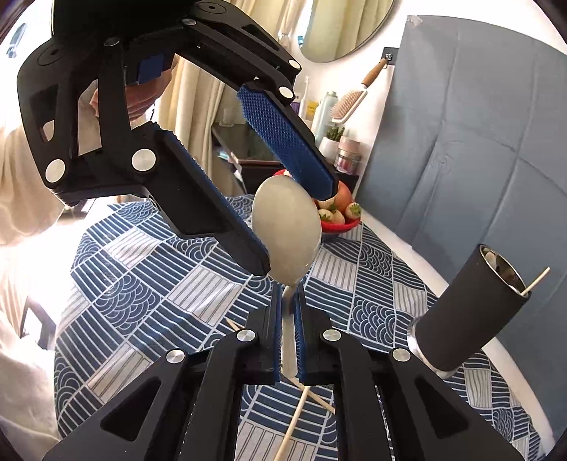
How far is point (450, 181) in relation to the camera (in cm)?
37.4

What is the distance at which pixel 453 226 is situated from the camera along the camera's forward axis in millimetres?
378

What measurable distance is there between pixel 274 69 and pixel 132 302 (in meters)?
0.273

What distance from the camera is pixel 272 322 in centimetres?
8.8

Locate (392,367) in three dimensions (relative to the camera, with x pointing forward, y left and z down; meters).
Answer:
(0.058, -0.036, 0.045)

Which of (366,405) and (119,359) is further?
(119,359)

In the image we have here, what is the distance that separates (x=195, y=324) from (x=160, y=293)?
2.51 inches

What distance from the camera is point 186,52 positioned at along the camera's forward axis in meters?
0.077

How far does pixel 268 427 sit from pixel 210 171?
0.999m

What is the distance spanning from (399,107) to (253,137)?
0.507 m

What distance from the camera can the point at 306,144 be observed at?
87 mm

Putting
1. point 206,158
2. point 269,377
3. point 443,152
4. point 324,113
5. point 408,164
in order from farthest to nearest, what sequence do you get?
point 206,158 > point 324,113 > point 408,164 > point 443,152 > point 269,377

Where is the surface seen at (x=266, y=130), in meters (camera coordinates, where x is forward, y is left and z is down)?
(0.091, 0.007, -0.043)

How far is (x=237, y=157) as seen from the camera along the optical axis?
0.513m

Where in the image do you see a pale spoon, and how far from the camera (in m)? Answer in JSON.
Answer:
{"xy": [286, 225], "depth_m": 0.080}

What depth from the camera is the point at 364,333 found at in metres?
0.263

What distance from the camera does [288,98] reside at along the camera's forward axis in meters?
0.086

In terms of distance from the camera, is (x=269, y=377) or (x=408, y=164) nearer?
(x=269, y=377)

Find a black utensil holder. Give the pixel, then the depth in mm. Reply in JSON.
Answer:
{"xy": [468, 314], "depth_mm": 182}

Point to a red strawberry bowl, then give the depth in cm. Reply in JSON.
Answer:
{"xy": [339, 221], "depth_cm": 37.7}

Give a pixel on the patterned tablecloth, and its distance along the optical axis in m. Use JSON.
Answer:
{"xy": [143, 284], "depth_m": 0.246}
